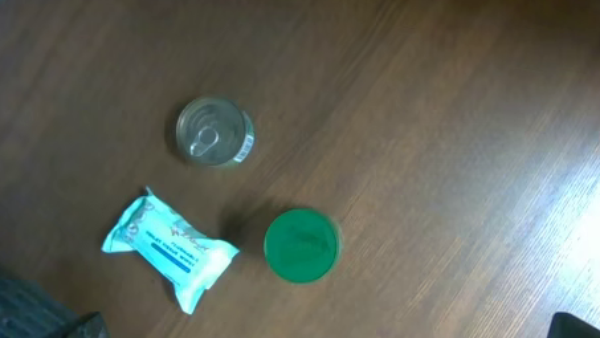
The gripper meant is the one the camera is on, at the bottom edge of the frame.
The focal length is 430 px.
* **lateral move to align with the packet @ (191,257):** Left: 14.3 cm
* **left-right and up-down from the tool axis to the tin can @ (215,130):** Left: 12.2 cm, down: 6.9 cm
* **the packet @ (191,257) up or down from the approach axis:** Down
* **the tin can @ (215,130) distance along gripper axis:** 35.5 cm
